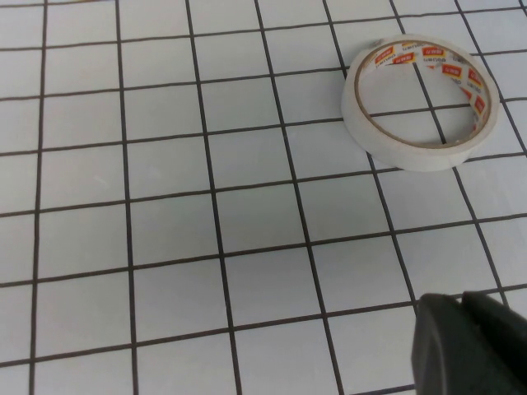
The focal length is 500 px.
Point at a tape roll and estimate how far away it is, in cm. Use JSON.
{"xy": [436, 53], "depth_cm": 35.7}
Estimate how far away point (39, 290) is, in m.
0.273
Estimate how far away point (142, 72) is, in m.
0.353
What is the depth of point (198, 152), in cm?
32.2
